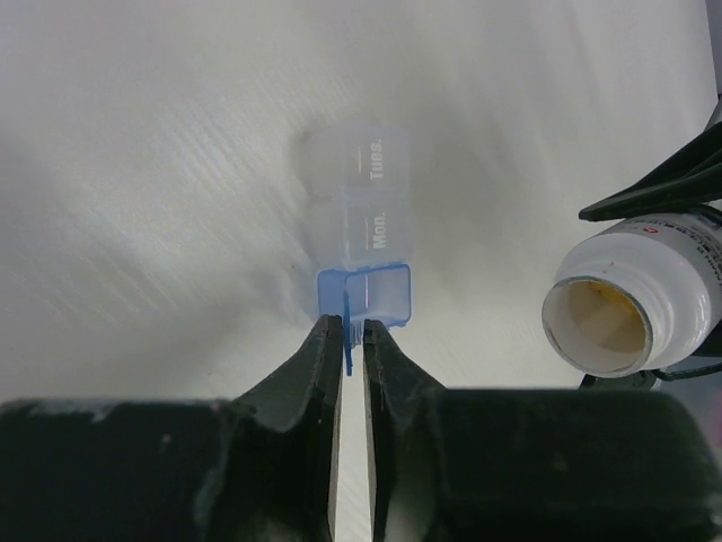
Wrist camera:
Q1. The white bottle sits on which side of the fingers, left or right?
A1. Right, as far as I can tell.

